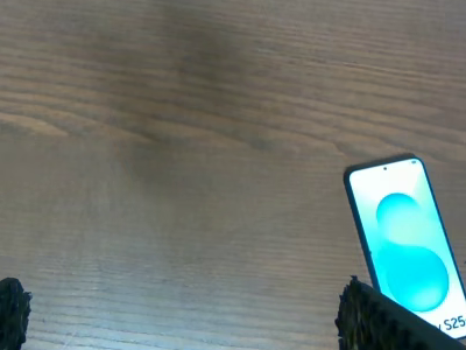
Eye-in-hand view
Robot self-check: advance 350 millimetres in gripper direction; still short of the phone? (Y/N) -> N
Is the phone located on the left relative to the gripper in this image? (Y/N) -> N
